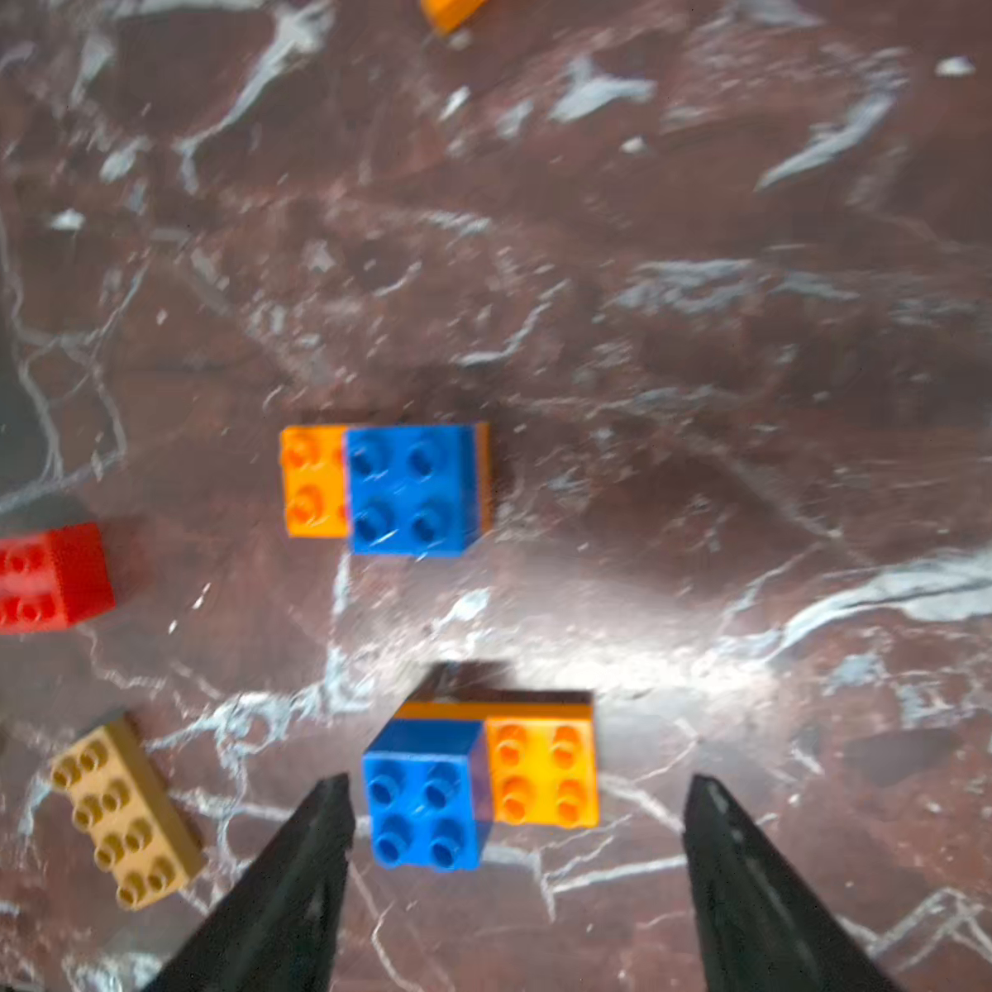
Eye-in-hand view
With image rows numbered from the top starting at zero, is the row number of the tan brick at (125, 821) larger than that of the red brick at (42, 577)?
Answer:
Yes
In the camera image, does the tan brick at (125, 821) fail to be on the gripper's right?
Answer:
Yes
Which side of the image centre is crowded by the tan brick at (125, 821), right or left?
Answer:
Left
